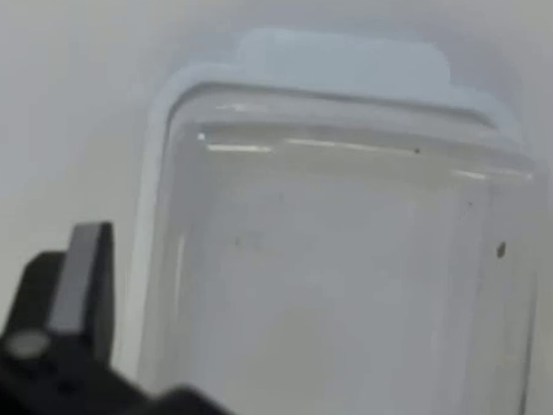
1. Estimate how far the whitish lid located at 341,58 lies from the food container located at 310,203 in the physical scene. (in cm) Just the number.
4.5
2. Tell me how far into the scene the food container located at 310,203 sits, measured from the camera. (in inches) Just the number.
10.9
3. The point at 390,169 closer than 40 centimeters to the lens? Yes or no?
Yes.
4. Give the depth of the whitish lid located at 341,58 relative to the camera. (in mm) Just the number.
274
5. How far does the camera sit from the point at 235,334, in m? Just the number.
0.280
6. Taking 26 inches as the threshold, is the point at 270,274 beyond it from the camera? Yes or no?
No.
